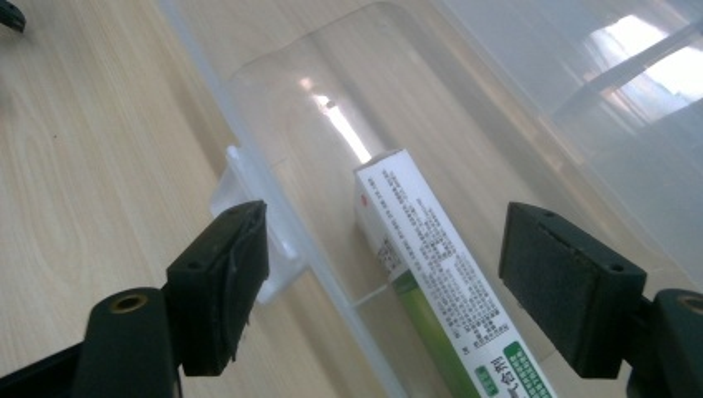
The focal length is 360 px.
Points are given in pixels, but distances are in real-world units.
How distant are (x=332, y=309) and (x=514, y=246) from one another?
0.547ft

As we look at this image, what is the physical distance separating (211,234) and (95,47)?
0.324 metres

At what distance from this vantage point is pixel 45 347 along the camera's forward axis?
23.5 centimetres

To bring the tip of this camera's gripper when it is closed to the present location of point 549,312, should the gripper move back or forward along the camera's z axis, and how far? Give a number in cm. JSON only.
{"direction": "back", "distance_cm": 3.0}

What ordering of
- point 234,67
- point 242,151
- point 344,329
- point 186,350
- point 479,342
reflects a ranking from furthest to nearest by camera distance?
1. point 234,67
2. point 344,329
3. point 242,151
4. point 479,342
5. point 186,350

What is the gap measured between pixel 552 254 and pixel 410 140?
0.680ft

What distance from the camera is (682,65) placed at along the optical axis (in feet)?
0.990

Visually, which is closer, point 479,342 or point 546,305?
point 546,305

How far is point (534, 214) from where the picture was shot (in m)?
0.091

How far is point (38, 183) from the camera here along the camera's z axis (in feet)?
0.886

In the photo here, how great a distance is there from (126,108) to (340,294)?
0.819 feet

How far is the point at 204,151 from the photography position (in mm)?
277

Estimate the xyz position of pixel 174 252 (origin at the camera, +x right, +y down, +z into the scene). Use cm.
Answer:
(-12.4, 3.8, 25.4)

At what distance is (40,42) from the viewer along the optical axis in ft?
1.009

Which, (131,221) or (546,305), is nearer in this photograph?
(546,305)

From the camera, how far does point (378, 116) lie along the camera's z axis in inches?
11.26

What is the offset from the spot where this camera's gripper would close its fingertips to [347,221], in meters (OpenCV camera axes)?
(-0.011, 0.010, 0.148)

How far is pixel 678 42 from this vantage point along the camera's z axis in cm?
30.9

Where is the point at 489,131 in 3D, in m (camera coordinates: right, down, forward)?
(0.109, -0.052, 0.282)

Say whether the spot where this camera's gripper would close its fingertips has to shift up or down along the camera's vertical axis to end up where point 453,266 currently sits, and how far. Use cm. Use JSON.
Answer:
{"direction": "down", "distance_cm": 2.2}

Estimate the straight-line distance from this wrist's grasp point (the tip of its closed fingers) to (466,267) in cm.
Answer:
6.1

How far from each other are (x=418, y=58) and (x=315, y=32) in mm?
91

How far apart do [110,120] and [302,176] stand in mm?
163

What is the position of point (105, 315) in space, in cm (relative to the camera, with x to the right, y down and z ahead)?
(-4.2, 2.0, 6.1)

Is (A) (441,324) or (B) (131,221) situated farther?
(B) (131,221)

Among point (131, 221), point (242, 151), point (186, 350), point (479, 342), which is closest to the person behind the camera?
point (186, 350)

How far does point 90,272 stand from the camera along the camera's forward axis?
250 mm
